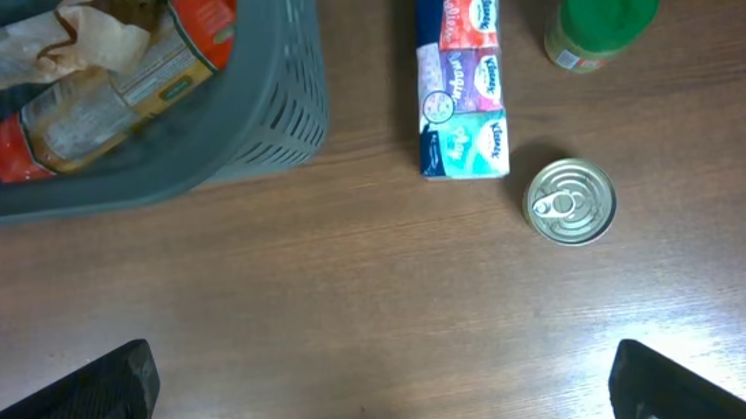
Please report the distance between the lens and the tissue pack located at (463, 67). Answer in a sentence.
Its depth is about 0.371 meters.
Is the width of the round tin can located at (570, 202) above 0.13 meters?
no
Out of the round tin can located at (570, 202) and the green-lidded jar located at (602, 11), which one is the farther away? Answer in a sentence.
I think the round tin can.
